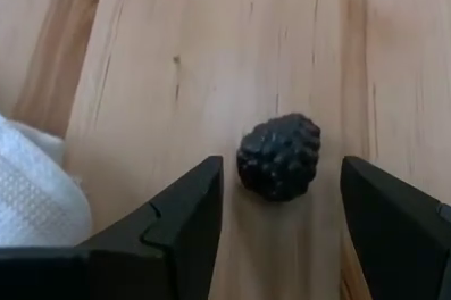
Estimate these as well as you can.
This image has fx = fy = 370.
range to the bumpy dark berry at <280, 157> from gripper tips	0.9 centimeters
